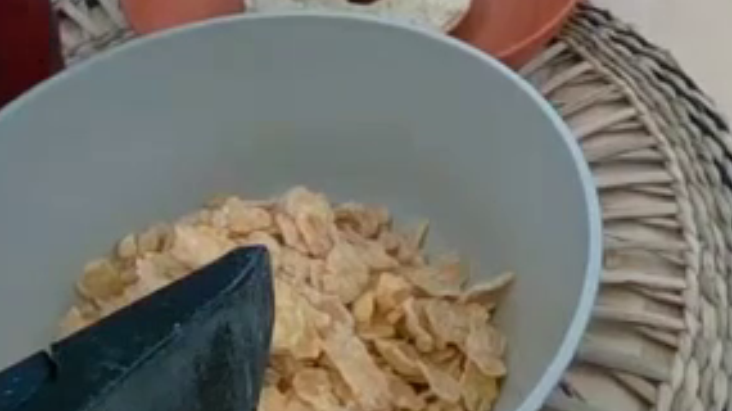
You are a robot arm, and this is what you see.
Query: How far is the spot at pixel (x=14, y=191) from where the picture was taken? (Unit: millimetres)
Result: The camera is 241 mm from the spot at pixel (x=14, y=191).
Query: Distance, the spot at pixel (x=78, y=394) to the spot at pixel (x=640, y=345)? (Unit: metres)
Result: Around 0.212 m, point to point.
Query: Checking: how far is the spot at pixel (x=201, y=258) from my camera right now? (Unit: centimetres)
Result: It's roughly 22.6 cm from the lens.
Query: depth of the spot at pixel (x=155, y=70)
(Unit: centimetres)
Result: It's roughly 26.0 cm from the lens.
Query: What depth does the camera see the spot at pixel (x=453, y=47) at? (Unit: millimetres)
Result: Around 246 mm.
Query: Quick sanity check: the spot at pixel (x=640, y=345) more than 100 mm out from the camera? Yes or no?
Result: Yes
